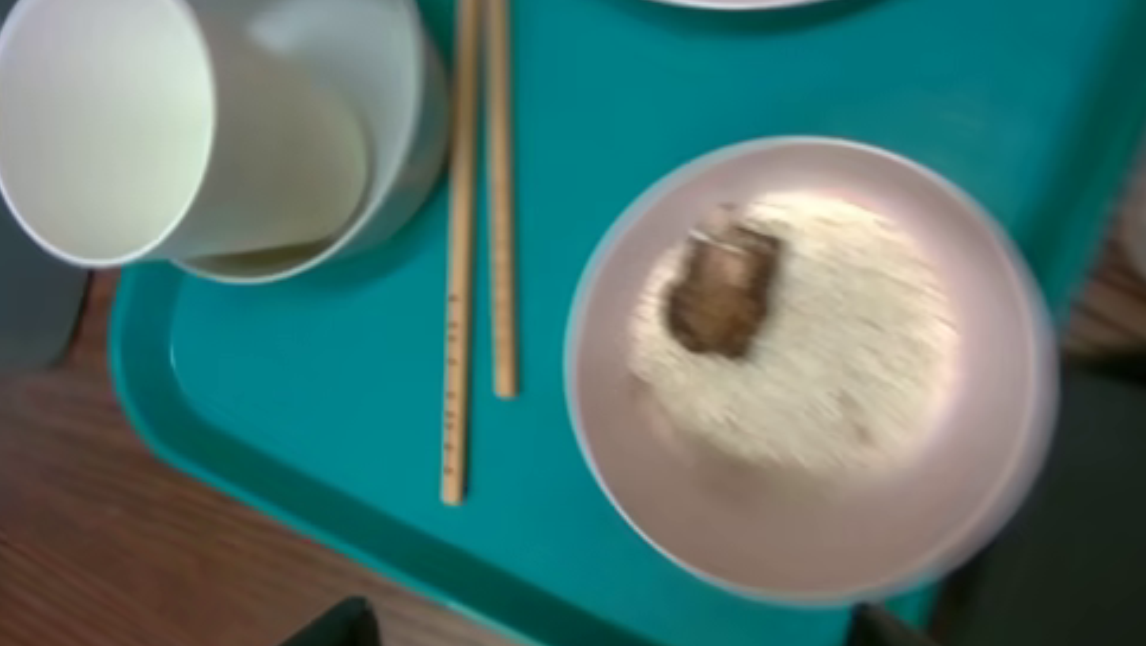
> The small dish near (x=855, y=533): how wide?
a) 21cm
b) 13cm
b)
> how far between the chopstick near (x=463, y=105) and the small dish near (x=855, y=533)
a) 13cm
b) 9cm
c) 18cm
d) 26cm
c)
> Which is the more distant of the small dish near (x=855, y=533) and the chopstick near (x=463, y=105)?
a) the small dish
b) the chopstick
b)
